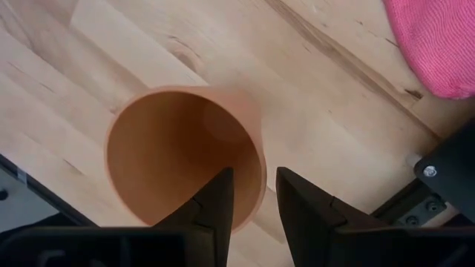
Query: fingertips to the orange cup at pixel x=178, y=156, forward component along the approach axis only?
a. 7.0cm b. 10.8cm
Result: a. 7.0cm
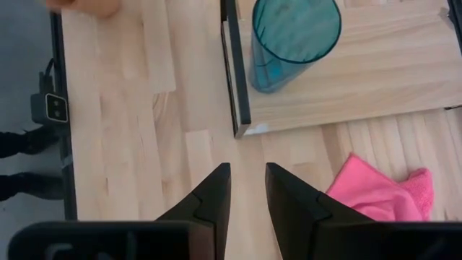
Query: fingertips to the translucent teal cup at pixel x=292, y=36, forward component along the approach axis only?
a. 118.1cm b. 11.3cm c. 54.0cm d. 24.7cm
Result: d. 24.7cm
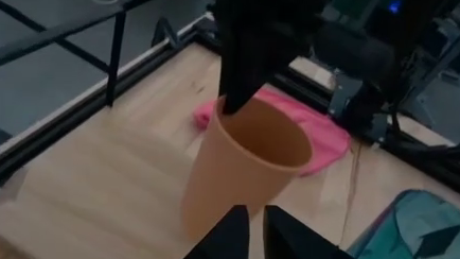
Query: fingertips to the orange cup at pixel x=242, y=173, forward component along the approach axis only?
a. 24.8cm b. 45.7cm c. 7.3cm d. 13.5cm
Result: d. 13.5cm
